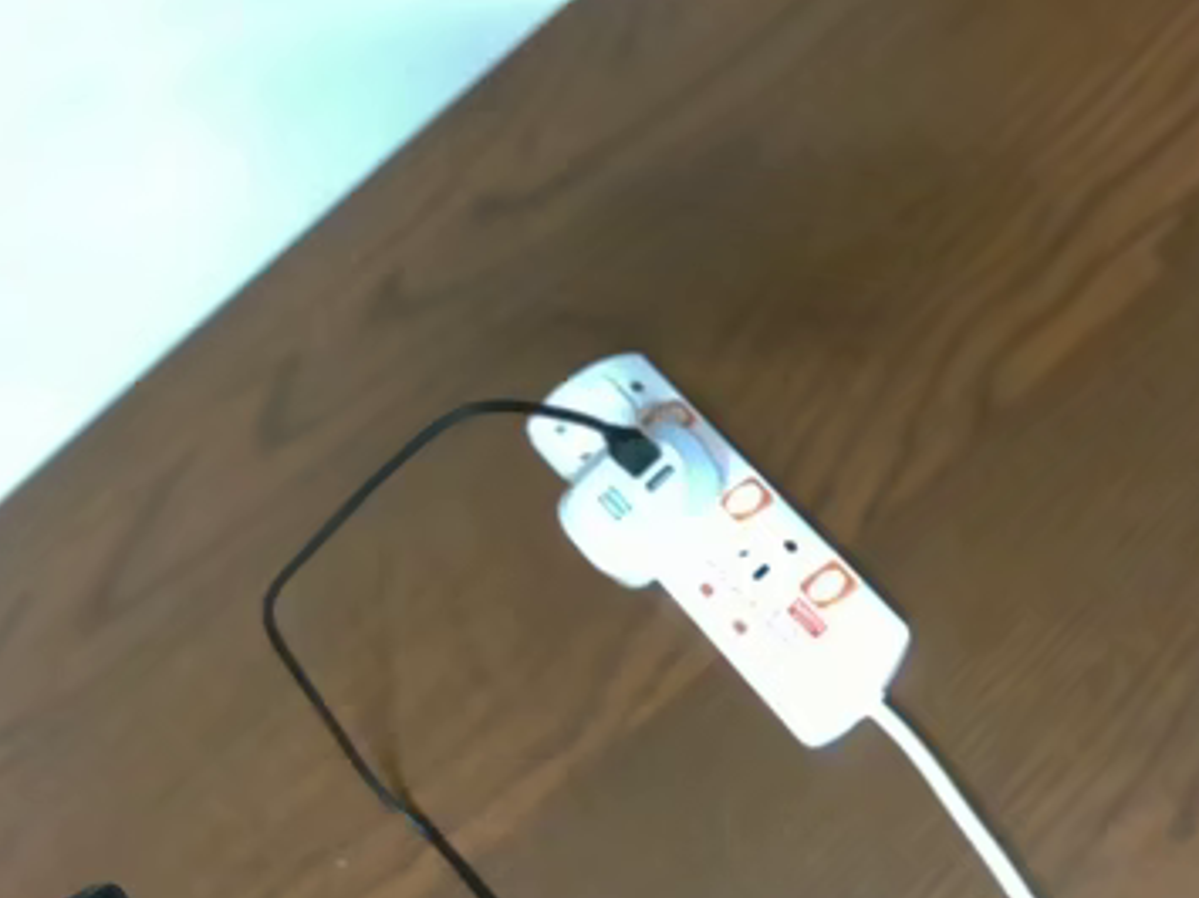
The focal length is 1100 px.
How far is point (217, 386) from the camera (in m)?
0.616
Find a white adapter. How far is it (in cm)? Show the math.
Position in the image: (694, 528)
Edge pixels: (552, 393), (869, 710)
Apparent size = √((869 − 552)² + (710 − 393)²) = 448 px
Actual size ≈ 20.7 cm
Distance = focal length × actual size ÷ apparent size = 1100 × 20.7 ÷ 448 = 50.8 cm
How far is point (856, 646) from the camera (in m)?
0.455
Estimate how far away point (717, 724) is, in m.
0.486
